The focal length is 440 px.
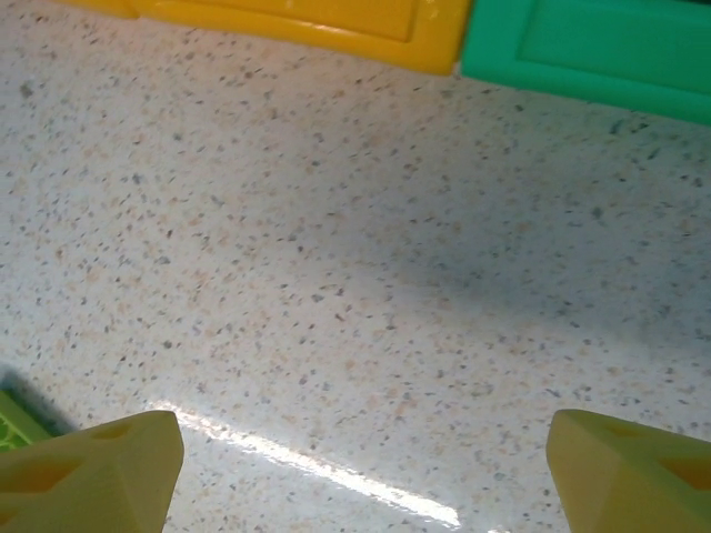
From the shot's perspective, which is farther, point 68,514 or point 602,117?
point 602,117

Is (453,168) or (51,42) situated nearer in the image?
(453,168)

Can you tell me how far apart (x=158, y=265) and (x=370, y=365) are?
0.102m

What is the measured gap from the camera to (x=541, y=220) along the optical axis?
16.2cm

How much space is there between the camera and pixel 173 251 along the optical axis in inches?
7.42

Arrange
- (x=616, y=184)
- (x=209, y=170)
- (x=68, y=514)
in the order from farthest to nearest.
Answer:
1. (x=209, y=170)
2. (x=616, y=184)
3. (x=68, y=514)

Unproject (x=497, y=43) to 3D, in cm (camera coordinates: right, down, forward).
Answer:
(4.1, -6.7, 12.6)

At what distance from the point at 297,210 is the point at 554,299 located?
10.6cm

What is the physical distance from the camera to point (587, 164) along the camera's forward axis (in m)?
0.160

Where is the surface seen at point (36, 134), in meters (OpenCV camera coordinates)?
(-0.150, -0.064, 0.201)

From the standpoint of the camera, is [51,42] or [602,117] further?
[51,42]

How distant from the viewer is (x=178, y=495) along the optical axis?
18.9 centimetres

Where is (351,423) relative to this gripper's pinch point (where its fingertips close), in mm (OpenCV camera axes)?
(-4, 27, 82)

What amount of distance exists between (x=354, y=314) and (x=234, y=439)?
0.246 ft

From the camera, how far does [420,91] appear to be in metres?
0.170

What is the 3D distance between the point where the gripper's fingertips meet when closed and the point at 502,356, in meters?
0.090

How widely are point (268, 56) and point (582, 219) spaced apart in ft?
0.464

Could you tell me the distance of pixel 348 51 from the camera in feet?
0.480

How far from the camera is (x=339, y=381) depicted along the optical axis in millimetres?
176

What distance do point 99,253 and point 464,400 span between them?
171 mm

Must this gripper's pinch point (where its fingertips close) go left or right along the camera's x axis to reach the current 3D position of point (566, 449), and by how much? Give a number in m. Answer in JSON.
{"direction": "right", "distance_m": 0.040}

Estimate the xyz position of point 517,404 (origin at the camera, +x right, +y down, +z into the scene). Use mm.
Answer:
(61, 51, 164)

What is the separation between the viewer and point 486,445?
166 mm

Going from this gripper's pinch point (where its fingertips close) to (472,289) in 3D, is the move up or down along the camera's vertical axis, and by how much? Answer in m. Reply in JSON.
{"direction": "up", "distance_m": 0.028}

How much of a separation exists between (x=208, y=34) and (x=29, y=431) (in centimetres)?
19.0

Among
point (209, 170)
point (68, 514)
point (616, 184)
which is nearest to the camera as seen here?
point (68, 514)

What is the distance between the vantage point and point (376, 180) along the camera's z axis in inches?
6.82
